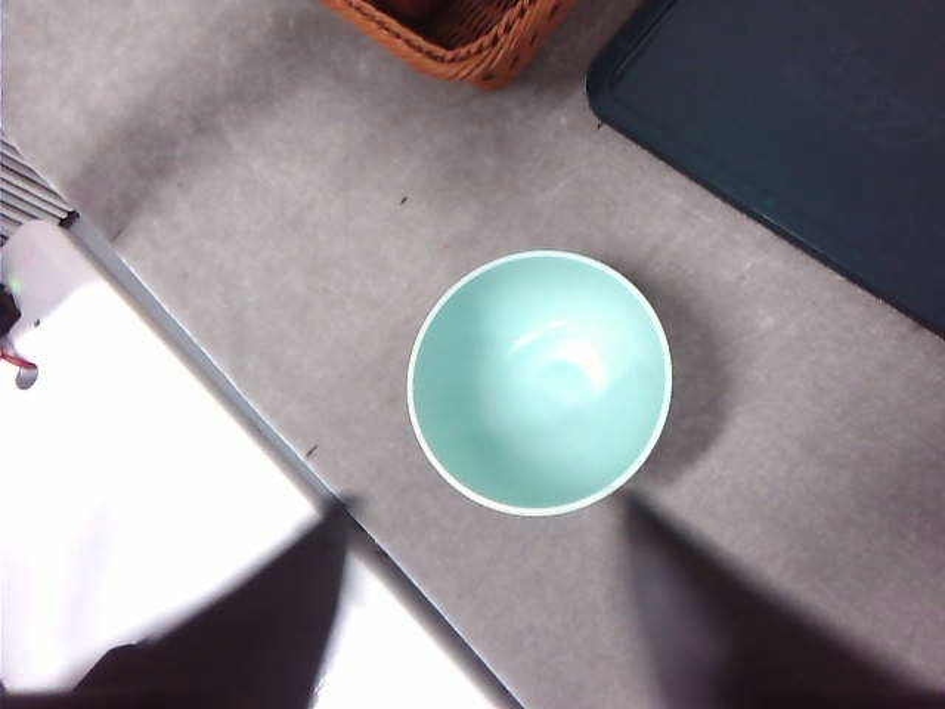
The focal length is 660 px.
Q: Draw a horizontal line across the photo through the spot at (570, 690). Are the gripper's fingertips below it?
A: no
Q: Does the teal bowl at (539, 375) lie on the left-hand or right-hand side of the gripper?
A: right
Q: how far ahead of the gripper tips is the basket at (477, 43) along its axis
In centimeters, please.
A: 26.4 centimeters
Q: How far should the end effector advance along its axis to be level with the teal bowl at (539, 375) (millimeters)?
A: 214 millimeters
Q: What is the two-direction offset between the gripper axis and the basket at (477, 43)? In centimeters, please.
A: 0.4 centimeters left, 9.5 centimeters up
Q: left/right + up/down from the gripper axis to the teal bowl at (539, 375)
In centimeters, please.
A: 2.8 centimeters right, 6.4 centimeters down
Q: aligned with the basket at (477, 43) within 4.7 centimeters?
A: no
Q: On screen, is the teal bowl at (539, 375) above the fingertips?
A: yes
